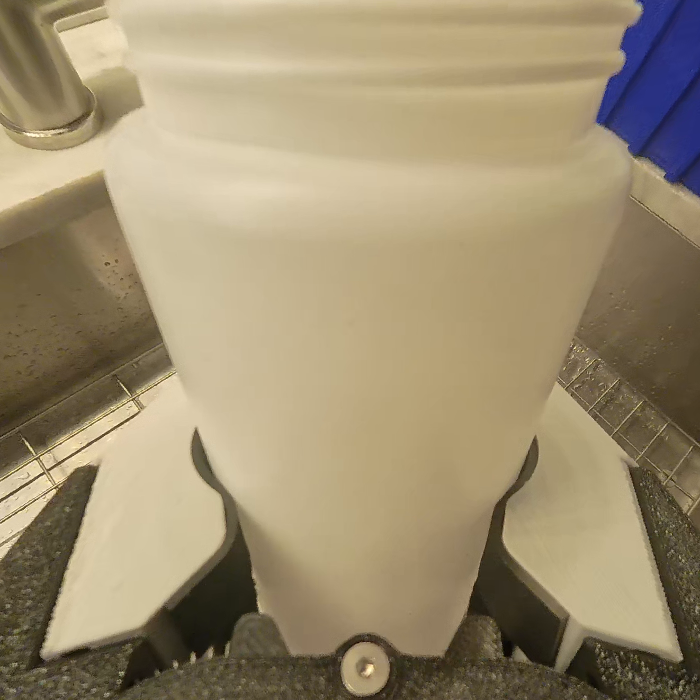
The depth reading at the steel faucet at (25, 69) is 236 millimetres.
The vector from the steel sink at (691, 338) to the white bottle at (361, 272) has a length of 398 millimetres.
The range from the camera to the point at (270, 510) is 67 millimetres.
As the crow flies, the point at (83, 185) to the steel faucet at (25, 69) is 52 millimetres.
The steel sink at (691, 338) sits 330 millimetres from the camera.
